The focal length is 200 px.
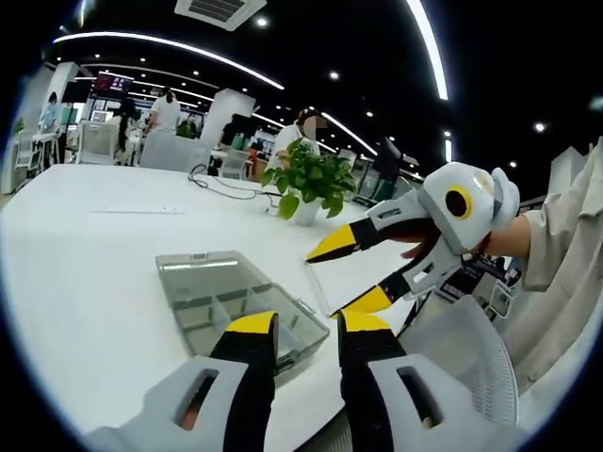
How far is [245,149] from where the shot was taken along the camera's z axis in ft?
11.671

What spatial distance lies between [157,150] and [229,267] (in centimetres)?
101.4

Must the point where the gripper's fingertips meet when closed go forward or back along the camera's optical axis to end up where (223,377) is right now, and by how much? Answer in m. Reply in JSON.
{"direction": "back", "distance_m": 0.071}

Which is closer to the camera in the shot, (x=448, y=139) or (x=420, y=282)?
(x=420, y=282)

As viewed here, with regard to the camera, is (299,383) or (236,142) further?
(236,142)

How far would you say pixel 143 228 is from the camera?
335 mm

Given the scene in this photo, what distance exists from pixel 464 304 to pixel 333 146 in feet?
19.461

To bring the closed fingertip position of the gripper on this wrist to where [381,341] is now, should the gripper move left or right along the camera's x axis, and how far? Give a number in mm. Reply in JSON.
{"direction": "right", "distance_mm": 29}

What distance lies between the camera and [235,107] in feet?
14.782

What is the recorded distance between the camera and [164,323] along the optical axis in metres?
0.180

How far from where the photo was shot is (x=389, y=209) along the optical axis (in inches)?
7.06

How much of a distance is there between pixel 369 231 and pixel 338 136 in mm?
6024

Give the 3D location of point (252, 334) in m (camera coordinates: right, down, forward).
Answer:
(-0.024, 0.048, 0.075)

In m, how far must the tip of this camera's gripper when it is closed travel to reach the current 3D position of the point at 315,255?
0.065

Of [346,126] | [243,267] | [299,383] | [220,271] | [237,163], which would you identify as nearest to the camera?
[299,383]

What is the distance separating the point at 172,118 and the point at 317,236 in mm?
2149

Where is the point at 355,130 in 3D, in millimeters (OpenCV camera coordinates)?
(1456, -2792, 5264)

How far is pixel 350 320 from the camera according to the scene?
0.308 feet

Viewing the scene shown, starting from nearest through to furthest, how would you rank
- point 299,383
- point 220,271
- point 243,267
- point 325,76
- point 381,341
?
point 381,341 < point 299,383 < point 220,271 < point 243,267 < point 325,76

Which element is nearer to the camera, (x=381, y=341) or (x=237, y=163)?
(x=381, y=341)

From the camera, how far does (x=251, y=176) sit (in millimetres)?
3936

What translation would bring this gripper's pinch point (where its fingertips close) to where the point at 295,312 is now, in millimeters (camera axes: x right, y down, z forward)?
(-19, 62, 142)

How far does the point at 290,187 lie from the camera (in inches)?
27.78

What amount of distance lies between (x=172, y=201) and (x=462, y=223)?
685 mm

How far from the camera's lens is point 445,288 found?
235.4 cm

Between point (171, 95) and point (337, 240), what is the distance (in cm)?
250.7

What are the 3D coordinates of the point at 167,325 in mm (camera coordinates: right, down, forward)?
(-174, 125, 180)
